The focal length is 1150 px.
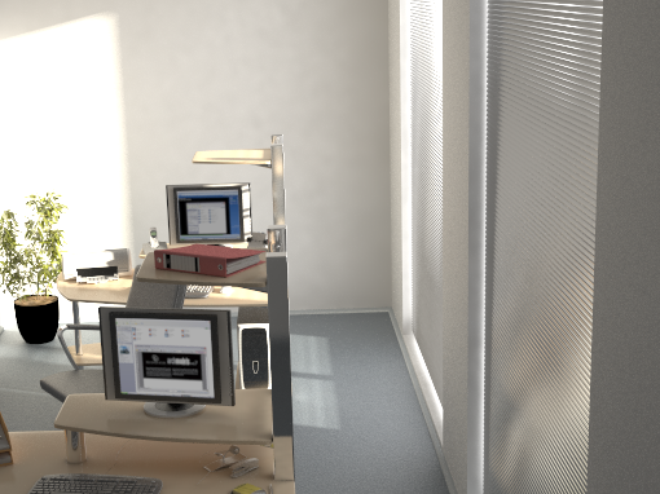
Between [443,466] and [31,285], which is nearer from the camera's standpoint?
[443,466]

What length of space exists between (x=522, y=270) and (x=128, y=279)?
3.39 metres

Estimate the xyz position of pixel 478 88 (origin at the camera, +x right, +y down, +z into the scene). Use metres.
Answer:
(0.61, -0.66, 4.92)

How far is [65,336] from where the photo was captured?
27.5ft

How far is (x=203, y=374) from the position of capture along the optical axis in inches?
169

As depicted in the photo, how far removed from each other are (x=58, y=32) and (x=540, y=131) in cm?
527

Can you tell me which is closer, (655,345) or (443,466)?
(655,345)

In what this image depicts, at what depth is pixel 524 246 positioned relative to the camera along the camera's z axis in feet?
13.8

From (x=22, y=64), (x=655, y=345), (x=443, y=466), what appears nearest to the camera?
(x=655, y=345)

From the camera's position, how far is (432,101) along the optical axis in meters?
6.58

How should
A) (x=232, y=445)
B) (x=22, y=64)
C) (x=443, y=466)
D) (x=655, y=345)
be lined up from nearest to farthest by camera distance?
(x=655, y=345), (x=232, y=445), (x=443, y=466), (x=22, y=64)

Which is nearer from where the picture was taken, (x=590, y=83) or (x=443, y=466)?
(x=590, y=83)

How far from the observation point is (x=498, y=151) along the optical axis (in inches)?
184

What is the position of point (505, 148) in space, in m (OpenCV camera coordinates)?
(0.67, -0.38, 4.53)

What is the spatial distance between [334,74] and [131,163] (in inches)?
64.6

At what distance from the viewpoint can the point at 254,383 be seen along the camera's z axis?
6731 mm

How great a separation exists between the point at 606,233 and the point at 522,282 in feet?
4.54

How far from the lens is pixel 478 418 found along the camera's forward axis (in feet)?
17.2

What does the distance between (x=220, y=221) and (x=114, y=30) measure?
2132mm

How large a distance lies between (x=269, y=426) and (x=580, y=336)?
1279 mm

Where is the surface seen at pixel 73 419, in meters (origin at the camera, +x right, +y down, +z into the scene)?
(-0.98, 0.66, 4.32)

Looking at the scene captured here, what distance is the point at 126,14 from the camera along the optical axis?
27.2ft

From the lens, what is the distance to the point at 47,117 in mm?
8421
